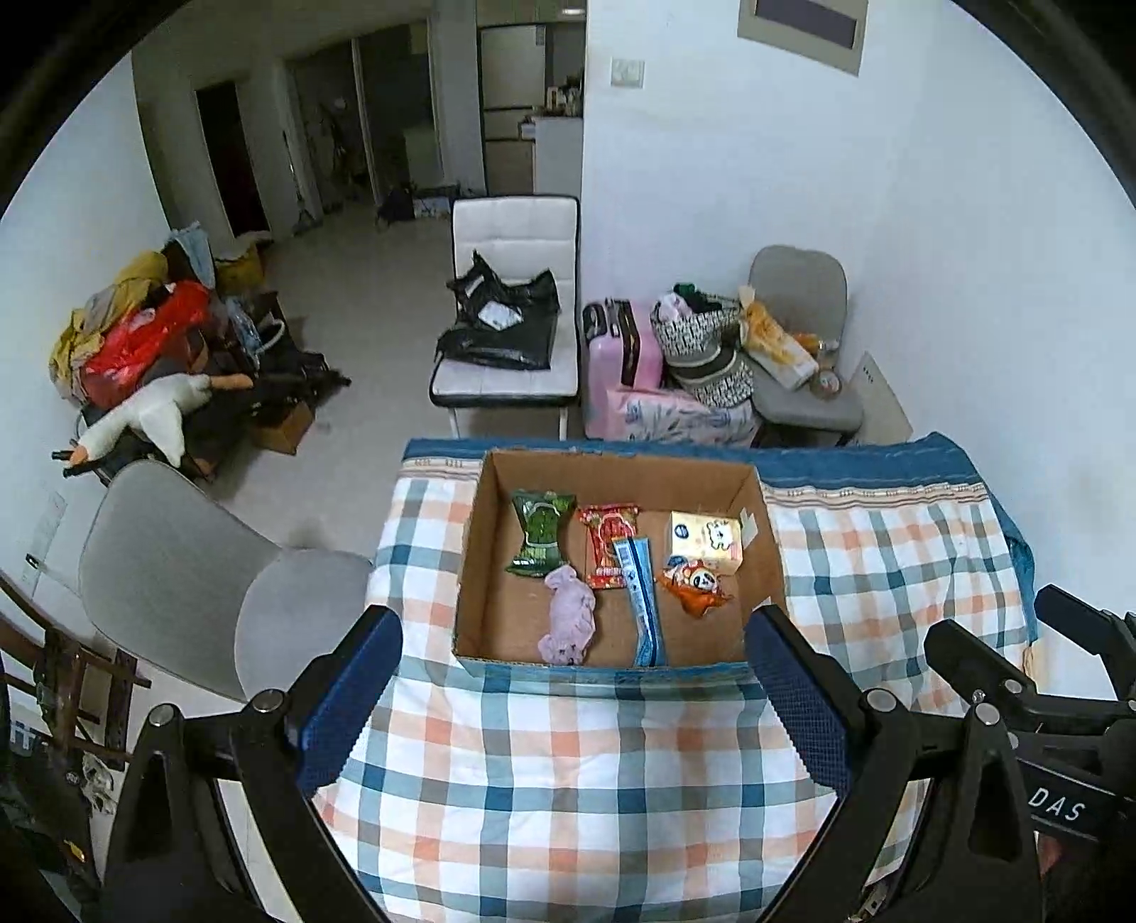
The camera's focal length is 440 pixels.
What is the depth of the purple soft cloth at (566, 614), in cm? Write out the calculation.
Physical size ≈ 5.0 cm
Edges: (549, 613), (594, 617)
Size in pixels = √((594 - 549)² + (617 - 613)²) = 45 px
Depth = focal length · physical size / size in pixels = 440 · 5.0 / 45 = 48.9 cm
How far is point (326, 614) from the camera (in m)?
0.789
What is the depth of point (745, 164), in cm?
97.0
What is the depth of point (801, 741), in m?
0.073
